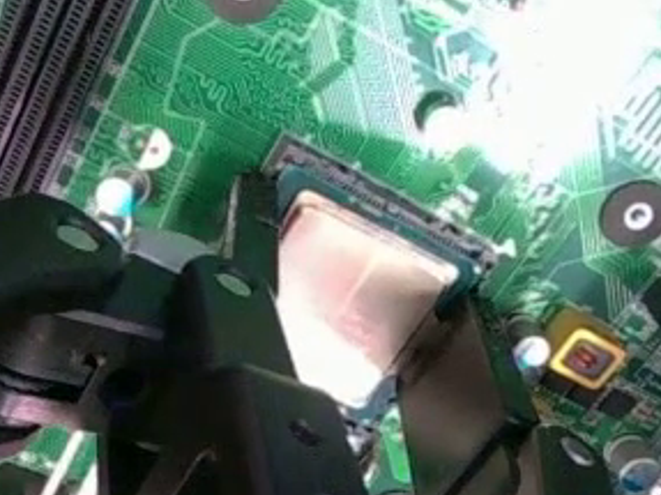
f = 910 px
### is the camera less than 8.5 centimeters away from the cpu at 355,284
[a] No [b] Yes
a

### The spot at pixel 67,275 closer than the spot at pixel 238,240?
[a] Yes [b] No
a

### I'd like the distance from the camera to the spot at pixel 413,160.
[a] 15.0 centimeters [b] 30.9 centimeters
a

### From where this photo was taken, how far away is the spot at pixel 77,318?
[a] 16.6 centimeters [b] 6.1 centimeters [c] 10.1 centimeters
c

### Estimate the distance from the camera to the spot at pixel 443,307.
[a] 24.6 centimeters [b] 39.0 centimeters [c] 15.5 centimeters [d] 61.9 centimeters
c

